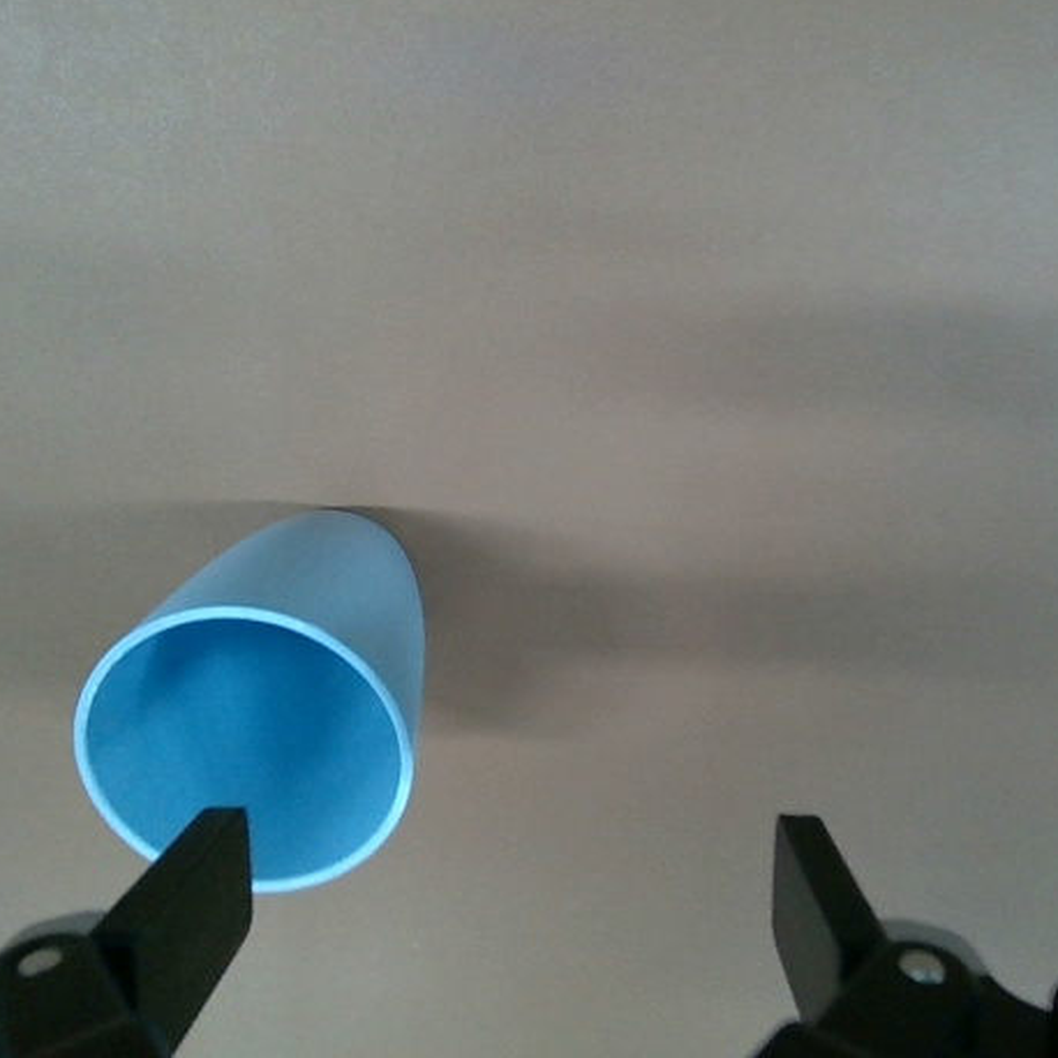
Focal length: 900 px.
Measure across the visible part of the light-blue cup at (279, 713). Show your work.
Physical span ≈ 7.9 cm
Edge pixels: (173, 592), (387, 835)
Apparent span = √((387 - 173)² + (835 - 592)²) = 324 px
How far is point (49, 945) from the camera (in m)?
0.107
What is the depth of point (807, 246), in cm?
27.4
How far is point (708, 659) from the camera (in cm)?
32.0
